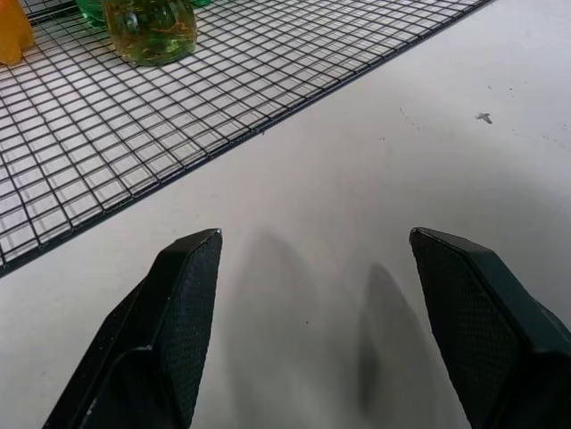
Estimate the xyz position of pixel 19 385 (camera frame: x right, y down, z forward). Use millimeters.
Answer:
(-74, 48, 96)

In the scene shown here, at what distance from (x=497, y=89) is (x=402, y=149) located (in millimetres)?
73

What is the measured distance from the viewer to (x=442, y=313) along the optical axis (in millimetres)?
87

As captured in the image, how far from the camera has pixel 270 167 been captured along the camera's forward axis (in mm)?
153

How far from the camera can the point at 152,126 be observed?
0.180m

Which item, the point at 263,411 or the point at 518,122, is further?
the point at 518,122

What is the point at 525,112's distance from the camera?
0.167 meters

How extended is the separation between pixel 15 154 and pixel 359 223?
0.169m

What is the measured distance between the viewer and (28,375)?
0.098m

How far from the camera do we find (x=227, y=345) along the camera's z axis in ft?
0.330

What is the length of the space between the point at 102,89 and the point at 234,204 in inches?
5.31

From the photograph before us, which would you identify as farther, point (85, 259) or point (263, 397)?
point (85, 259)

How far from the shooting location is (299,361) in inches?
3.84

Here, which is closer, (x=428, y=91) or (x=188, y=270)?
(x=188, y=270)

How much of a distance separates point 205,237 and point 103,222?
0.059 metres

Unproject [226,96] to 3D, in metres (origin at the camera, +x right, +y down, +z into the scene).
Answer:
(-0.033, -0.065, 0.194)

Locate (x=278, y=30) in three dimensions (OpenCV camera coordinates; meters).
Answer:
(-0.005, -0.133, 0.251)

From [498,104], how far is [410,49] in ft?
0.233

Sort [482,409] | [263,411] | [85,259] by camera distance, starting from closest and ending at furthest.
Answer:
[482,409] → [263,411] → [85,259]

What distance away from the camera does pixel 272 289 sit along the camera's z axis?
11.3 centimetres

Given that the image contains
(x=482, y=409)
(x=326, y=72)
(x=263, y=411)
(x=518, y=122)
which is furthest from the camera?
(x=326, y=72)

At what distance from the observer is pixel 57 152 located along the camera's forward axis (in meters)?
0.170

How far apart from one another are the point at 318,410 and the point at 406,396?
0.023 m
